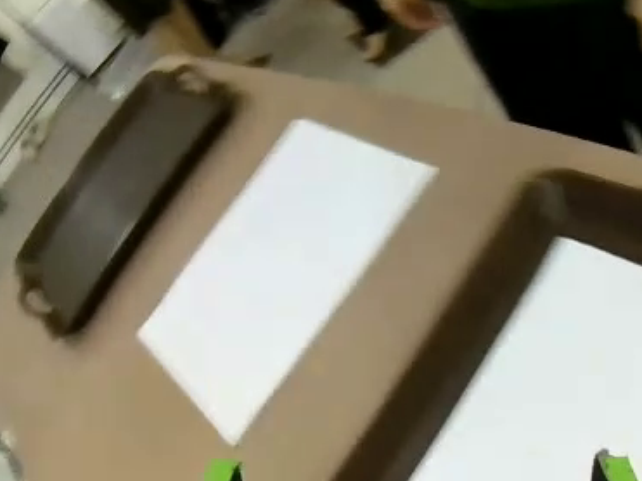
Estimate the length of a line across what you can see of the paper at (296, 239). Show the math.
Physical size ≈ 29.4 cm
Opposite edges: (185, 390), (367, 144)
Apparent size = √((367 - 185)² + (390 - 144)²) = 306 px
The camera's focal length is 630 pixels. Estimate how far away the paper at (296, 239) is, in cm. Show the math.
Distance from the camera = focal length × physical size / apparent size = 630 × 29.4 / 306 = 60.5 cm
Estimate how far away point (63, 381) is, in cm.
67.7
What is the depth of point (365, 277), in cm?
51.8
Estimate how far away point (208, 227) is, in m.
0.66
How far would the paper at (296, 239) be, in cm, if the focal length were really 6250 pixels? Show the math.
Distance from the camera = focal length × physical size / apparent size = 6250 × 29.4 / 306 = 600.5 cm
